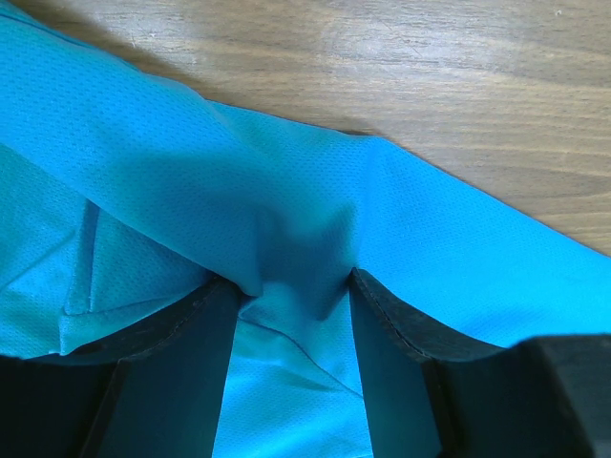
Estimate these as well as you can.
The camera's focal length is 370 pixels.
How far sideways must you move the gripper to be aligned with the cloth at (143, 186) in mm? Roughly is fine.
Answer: left by 45
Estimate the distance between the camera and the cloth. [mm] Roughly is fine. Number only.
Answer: 115
